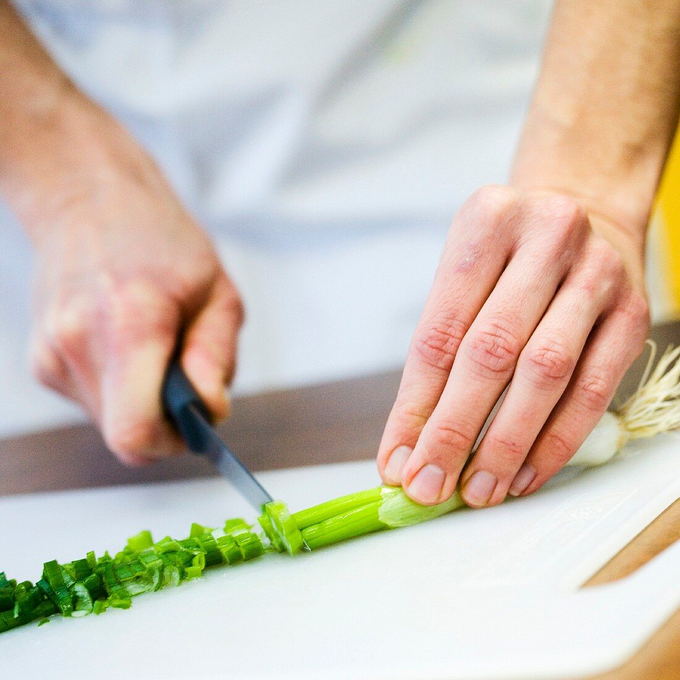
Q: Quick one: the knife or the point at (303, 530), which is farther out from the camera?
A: knife
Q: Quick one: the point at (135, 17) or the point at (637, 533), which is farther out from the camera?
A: point at (135, 17)
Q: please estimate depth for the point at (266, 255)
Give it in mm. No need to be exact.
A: 568
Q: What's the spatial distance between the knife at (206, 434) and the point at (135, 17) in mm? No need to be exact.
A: 234
